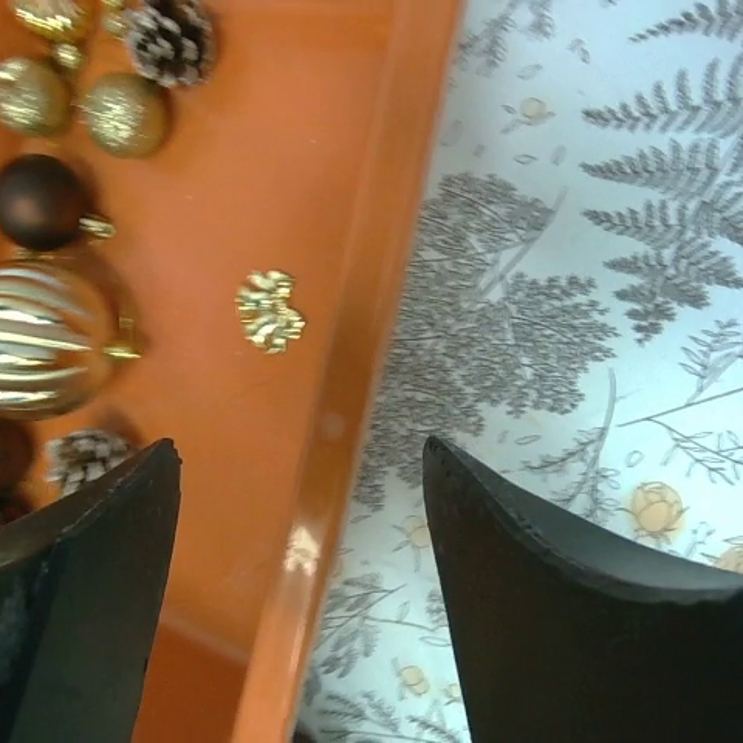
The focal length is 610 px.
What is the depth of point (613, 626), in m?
0.057
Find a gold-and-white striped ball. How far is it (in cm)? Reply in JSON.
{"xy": [28, 328], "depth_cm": 25.9}
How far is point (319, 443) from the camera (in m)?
0.166
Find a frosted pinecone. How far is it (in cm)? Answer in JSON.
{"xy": [84, 455], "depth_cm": 28.7}
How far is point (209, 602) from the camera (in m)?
0.308
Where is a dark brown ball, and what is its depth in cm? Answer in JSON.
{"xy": [39, 197], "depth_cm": 28.8}
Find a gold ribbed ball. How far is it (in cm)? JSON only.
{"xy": [124, 109], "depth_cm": 27.5}
